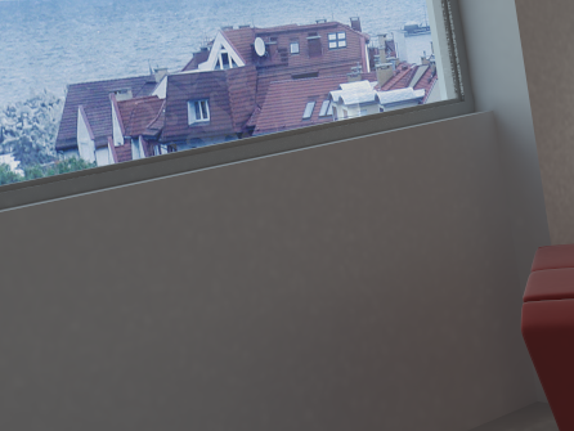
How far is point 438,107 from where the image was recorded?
4522mm

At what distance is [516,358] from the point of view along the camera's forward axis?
4620 millimetres

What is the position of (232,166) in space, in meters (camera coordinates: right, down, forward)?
(-0.19, -0.17, 3.86)

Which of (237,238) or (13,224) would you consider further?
(237,238)

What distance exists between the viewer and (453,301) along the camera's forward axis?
443 cm

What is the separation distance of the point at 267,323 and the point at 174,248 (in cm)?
45

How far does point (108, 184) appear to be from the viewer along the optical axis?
3.72 metres

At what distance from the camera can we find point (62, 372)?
352 cm

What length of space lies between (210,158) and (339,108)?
613 mm

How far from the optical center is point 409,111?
175 inches

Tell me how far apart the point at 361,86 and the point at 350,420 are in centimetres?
124

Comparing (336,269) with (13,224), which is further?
(336,269)

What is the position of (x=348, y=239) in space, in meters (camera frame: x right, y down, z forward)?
(0.22, 0.09, 4.14)

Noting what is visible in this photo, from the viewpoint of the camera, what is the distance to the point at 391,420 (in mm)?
4256

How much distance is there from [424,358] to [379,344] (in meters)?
0.23

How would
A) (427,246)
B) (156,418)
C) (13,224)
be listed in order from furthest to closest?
(427,246)
(156,418)
(13,224)

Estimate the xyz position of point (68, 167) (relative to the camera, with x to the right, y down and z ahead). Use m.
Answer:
(-0.70, -0.15, 3.67)

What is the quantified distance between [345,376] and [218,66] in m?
1.20

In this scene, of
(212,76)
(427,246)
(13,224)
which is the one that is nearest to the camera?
(13,224)

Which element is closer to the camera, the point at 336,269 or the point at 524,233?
the point at 336,269

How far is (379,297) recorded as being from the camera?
4.22 m

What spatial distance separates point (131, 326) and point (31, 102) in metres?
0.78

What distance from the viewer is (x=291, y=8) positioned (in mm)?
4158
